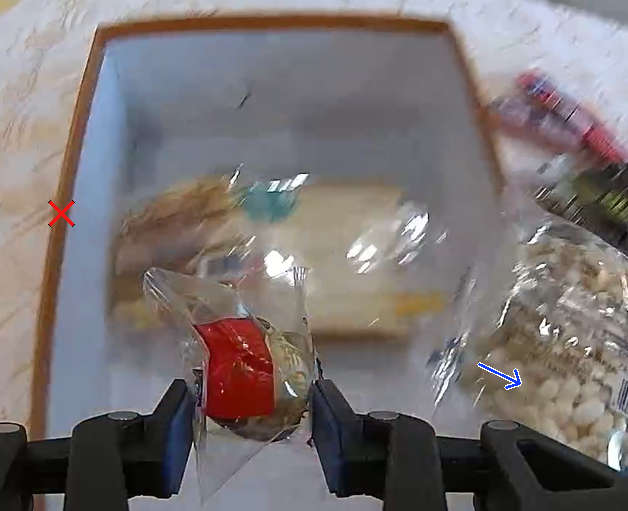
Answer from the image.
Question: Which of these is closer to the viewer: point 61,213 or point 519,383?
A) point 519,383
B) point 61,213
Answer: A) point 519,383

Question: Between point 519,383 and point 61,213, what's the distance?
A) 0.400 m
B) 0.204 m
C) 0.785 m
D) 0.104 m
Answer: B) 0.204 m

